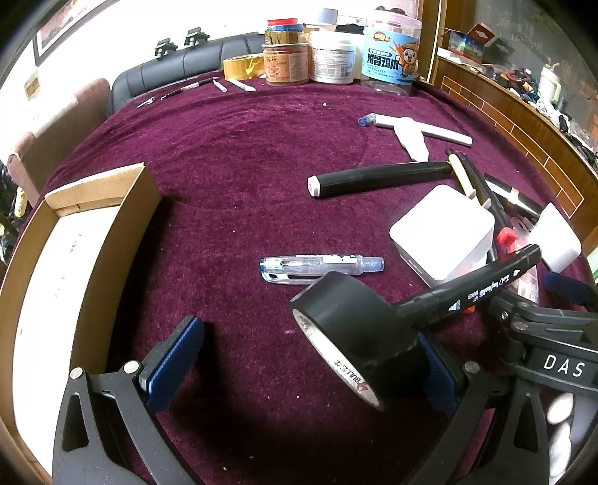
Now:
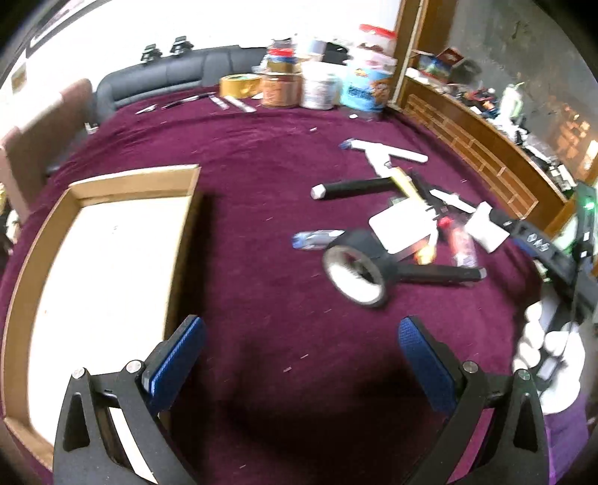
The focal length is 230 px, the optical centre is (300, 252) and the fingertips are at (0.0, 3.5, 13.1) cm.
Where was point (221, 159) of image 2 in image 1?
[199, 148]
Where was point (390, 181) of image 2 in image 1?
[427, 168]
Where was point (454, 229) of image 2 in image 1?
[517, 243]
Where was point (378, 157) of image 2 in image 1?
[410, 135]
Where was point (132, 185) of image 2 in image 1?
[90, 193]
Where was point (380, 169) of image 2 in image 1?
[413, 150]
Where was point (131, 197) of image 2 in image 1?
[94, 206]
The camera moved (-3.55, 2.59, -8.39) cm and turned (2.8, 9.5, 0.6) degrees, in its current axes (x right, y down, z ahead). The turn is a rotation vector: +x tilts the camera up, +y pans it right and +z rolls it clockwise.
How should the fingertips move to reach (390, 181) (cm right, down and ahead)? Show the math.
Same point in image 1: (427, 168)
Lens distortion: too large to triangulate
Depth: about 27.7 cm
Right of the camera: about 11.9 cm
Down from the camera: about -9.3 cm
Offset = (right, down, depth) - fingertips = (11.9, -9.3, 27.7) - (0.0, 3.5, 13.1) = (11.9, -12.8, 14.6) cm
Between the fingers? no
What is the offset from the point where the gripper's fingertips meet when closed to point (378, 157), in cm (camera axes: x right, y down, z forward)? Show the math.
Same point in image 1: (410, 135)
Lens distortion: too large to triangulate
Depth: about 29.8 cm
Right of the camera: about 11.3 cm
Down from the camera: about -13.7 cm
Offset = (right, down, depth) - fingertips = (11.3, -13.7, 29.8) - (0.0, 3.5, 13.1) = (11.3, -17.2, 16.7) cm
Between the fingers? no
